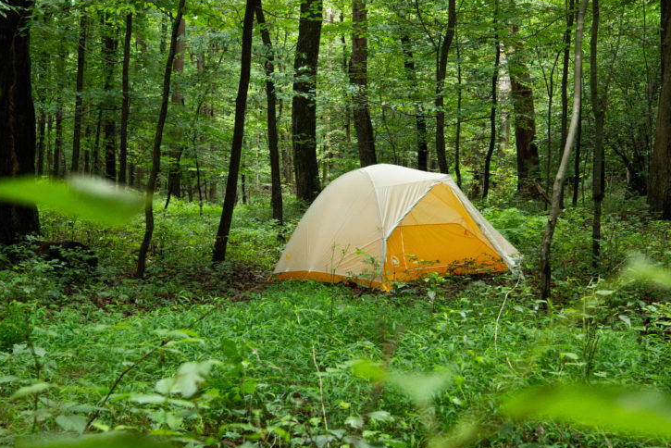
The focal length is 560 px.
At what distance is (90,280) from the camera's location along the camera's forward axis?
693 cm

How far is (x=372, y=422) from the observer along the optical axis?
119 inches

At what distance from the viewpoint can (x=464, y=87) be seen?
37.2 feet

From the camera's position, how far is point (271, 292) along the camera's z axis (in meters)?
6.72

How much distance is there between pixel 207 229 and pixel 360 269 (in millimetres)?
5420

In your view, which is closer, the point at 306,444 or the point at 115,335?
the point at 306,444

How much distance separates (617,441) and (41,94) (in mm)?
12246

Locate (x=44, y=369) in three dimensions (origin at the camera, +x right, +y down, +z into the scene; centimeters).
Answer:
(-178, 89, 339)

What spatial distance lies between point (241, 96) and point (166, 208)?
604 cm

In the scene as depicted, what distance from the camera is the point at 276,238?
10753 millimetres

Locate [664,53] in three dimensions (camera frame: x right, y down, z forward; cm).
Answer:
(546, -284, 940)

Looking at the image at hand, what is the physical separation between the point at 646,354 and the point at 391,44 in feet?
33.0

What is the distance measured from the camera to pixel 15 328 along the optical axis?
4.38 m

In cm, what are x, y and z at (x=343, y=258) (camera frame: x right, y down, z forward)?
(11, 46, 757)

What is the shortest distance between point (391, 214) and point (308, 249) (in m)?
1.28

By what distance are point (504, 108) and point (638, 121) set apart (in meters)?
2.99

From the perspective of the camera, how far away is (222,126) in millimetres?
16689

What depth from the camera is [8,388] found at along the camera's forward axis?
3351mm

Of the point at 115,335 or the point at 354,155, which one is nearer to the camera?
the point at 115,335

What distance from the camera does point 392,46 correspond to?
1297 cm

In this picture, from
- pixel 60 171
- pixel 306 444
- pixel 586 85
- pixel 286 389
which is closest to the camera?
pixel 306 444

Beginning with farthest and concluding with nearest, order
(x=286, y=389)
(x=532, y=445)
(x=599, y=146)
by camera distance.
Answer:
(x=599, y=146) → (x=286, y=389) → (x=532, y=445)
